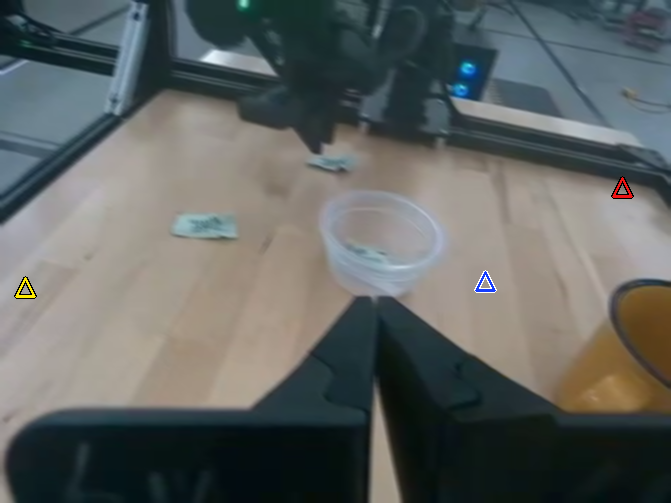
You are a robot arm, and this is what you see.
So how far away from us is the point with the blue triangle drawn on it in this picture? around 435 mm
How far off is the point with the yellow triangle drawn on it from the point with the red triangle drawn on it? around 702 mm
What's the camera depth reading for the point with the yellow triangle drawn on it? around 345 mm
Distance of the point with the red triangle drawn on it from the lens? around 627 mm
